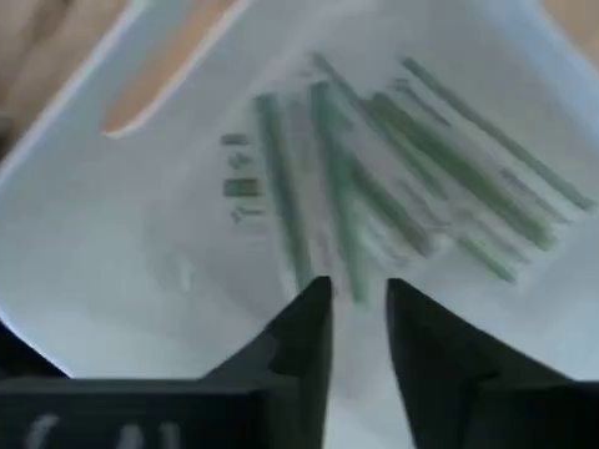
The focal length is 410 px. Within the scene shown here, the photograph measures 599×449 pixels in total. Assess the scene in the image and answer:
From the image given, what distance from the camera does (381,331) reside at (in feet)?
0.560

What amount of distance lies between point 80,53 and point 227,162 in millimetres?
72

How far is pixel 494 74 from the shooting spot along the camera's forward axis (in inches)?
6.05

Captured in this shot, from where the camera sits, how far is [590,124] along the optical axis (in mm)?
154

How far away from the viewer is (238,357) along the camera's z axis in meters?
0.064

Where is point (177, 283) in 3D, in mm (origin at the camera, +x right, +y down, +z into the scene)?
(-50, 24, 170)

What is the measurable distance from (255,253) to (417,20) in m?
0.111

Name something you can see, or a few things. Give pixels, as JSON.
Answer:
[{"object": "white bin", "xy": [39, 187]}]

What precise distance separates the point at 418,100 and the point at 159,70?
10.2 centimetres

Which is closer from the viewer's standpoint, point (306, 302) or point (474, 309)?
point (306, 302)

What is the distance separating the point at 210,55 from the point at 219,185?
5.0cm

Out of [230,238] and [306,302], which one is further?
[230,238]

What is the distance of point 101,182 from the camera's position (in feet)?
0.550

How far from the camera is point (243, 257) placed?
0.551 ft

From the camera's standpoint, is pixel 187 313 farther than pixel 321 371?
Yes

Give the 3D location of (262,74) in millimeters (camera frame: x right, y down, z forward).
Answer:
(-14, -58, 158)

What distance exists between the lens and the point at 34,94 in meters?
0.169

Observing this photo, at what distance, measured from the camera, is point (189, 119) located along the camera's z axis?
6.39 inches
